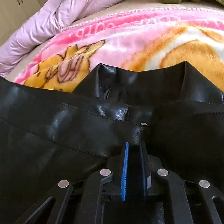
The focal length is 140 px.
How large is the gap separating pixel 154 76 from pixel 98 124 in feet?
0.30

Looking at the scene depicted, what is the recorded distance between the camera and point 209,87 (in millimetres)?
108

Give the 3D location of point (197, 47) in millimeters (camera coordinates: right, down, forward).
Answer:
(139, -111, 174)

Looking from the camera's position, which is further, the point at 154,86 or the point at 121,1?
the point at 121,1

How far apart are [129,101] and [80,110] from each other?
0.06 meters

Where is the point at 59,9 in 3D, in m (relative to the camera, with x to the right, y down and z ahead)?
(-0.276, -0.478, 0.475)

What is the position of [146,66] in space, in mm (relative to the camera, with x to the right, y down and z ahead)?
(49, -68, 187)

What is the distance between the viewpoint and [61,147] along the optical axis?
12.6 cm

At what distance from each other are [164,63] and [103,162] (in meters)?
0.16

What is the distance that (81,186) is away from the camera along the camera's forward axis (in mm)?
76

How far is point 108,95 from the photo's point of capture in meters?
0.18

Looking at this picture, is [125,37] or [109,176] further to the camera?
[125,37]

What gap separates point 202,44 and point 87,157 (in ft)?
0.80

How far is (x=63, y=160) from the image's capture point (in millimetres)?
117

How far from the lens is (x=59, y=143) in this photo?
12.8 cm

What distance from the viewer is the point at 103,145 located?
12.0 cm

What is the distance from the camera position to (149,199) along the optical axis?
0.06m

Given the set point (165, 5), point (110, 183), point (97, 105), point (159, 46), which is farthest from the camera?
point (165, 5)

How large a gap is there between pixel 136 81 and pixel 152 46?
0.291 ft

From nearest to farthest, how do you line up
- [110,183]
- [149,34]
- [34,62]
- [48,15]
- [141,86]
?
[110,183], [141,86], [149,34], [34,62], [48,15]

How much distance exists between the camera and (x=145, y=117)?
0.416ft

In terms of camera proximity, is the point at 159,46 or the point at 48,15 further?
the point at 48,15

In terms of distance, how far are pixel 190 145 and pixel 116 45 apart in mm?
225
